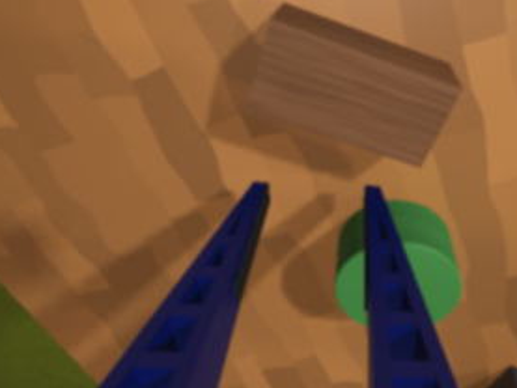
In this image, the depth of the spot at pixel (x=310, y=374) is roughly 20.8 centimetres.
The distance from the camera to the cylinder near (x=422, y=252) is 12.5 centimetres.
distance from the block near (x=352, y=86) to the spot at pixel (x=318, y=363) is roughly 14.2 centimetres
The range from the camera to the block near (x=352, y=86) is 10.3 centimetres.
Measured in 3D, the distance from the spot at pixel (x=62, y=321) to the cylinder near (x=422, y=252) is 16.1 centimetres.
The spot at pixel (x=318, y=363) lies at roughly 20.2 centimetres from the camera.
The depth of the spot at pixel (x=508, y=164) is 12.5 centimetres.
